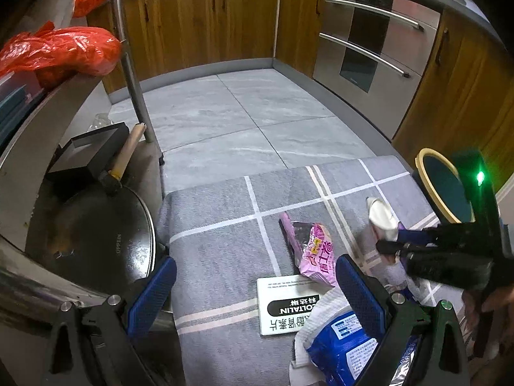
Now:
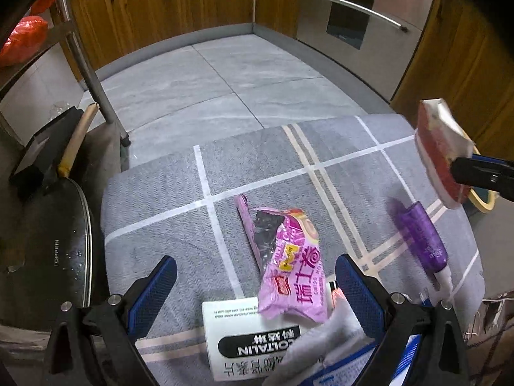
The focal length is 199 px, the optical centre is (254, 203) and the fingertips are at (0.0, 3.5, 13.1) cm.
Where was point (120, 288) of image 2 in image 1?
[187, 273]
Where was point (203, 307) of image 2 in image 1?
[257, 282]
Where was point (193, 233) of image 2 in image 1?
[248, 236]
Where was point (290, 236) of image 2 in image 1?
[317, 234]
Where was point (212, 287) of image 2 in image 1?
[261, 271]
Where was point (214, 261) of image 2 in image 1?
[263, 254]
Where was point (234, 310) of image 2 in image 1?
[278, 283]
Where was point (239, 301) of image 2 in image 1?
[282, 278]
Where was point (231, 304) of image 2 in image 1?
[277, 279]
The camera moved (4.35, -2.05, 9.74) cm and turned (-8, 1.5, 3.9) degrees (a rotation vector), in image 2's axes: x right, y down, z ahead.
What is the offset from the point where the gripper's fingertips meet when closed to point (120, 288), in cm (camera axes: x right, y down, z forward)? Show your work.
Match in image 1: (187, 273)
Lens distortion: too large to triangulate
Depth by eye ≈ 15.0 cm
Right of the camera ≈ -13.3 cm
Down from the camera ≈ 8.4 cm
From the fingertips = (right, down, depth) − fingertips = (-13.3, 8.4, 15.0) − (0.0, 3.5, 13.1) = (-13.3, 4.9, 1.9) cm
If I closed now, would that point be between the fingertips? no
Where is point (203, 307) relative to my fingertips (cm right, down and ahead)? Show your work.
Match in image 1: (257, 282)
Lens distortion: too large to triangulate
Depth by eye ≈ 13.6 cm
Right of the camera ≈ -4.0 cm
Down from the camera ≈ 8.2 cm
From the fingertips = (right, down, depth) − fingertips = (-4.0, 8.2, 13.6) − (0.0, 3.5, 13.1) = (-4.0, 4.7, 0.5) cm
If I closed now, would that point be between the fingertips? no
